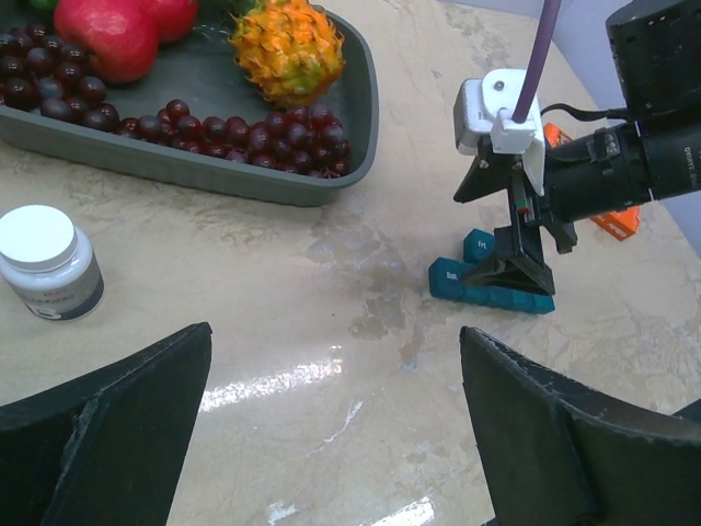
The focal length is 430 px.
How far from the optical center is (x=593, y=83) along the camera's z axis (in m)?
0.811

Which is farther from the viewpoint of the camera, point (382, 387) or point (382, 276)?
point (382, 276)

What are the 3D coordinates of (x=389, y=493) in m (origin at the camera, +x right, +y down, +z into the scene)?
(0.025, 0.179, 0.335)

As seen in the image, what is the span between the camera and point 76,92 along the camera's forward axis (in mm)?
339

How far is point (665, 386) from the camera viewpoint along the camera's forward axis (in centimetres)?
50.1

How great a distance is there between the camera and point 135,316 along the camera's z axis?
327mm

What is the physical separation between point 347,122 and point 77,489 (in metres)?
0.459

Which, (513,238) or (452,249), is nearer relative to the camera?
(513,238)

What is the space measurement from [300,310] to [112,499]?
290 mm

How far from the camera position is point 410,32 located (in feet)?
2.116

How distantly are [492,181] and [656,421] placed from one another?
34.0cm

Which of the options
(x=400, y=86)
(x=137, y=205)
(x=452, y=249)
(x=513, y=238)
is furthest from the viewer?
(x=400, y=86)

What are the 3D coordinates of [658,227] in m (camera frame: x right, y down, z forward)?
(0.464, -0.060, 0.651)

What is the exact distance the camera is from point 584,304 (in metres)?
0.512

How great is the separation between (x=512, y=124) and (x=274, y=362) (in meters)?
0.247

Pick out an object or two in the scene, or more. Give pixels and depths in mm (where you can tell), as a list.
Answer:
- white-capped bottle (44, 264): 242 mm
- containers (493, 289)

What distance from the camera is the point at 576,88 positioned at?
760 mm

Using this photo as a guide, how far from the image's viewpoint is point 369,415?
0.358m
